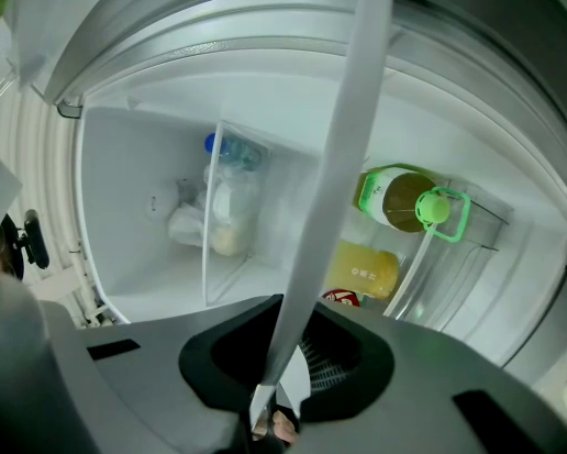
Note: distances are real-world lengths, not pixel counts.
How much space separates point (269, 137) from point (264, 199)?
25.3 cm

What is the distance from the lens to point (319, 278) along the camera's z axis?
64 mm

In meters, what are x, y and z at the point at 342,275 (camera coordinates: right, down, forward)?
(0.107, 0.090, 0.291)

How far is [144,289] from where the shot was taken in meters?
0.357

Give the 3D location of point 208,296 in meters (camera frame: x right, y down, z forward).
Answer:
(-0.192, 0.179, 0.398)

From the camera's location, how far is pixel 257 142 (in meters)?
0.380

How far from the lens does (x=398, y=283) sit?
281 millimetres

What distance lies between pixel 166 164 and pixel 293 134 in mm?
345

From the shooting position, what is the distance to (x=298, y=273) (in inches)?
2.54

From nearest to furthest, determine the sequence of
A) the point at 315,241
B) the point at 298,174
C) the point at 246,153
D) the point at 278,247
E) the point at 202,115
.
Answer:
1. the point at 315,241
2. the point at 202,115
3. the point at 246,153
4. the point at 298,174
5. the point at 278,247

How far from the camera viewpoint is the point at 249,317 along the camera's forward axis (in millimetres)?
75

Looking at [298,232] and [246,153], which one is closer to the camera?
[246,153]

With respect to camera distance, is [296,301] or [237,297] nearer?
[296,301]

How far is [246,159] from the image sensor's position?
38.2cm

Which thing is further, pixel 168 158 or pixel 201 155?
pixel 201 155

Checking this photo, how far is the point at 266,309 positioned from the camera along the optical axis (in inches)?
3.27

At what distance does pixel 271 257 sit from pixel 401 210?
0.483 m

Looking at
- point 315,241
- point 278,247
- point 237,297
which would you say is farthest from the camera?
point 278,247

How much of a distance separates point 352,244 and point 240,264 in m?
0.396

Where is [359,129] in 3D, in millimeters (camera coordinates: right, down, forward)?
(27, -35, 50)

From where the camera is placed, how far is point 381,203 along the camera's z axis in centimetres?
21.2

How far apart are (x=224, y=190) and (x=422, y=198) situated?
0.358m

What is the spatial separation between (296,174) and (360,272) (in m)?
0.350
